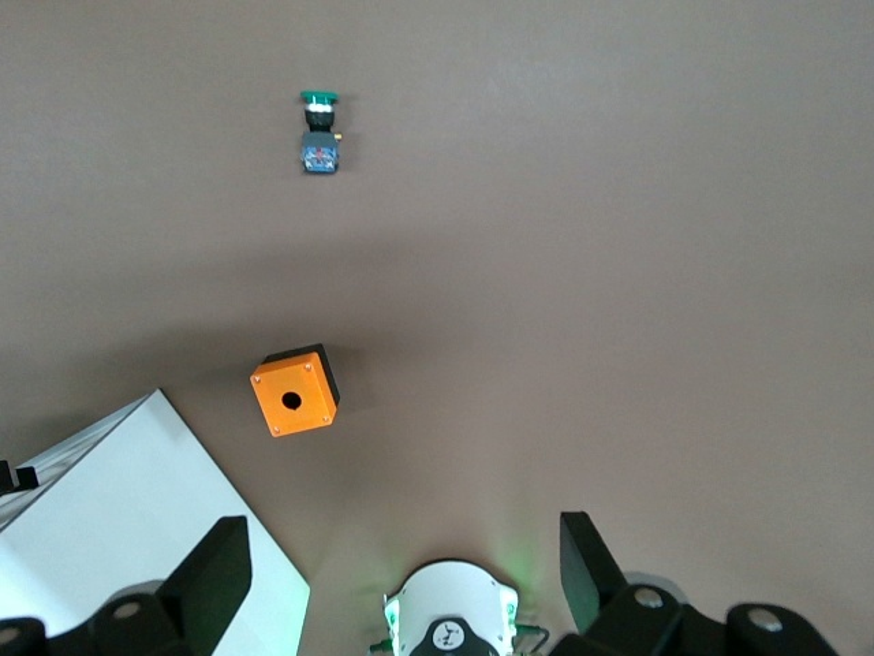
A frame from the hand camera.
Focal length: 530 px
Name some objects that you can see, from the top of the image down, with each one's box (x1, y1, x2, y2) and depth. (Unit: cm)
1. orange box: [250, 344, 340, 437]; 58.3 cm
2. white box: [0, 391, 310, 656]; 49.8 cm

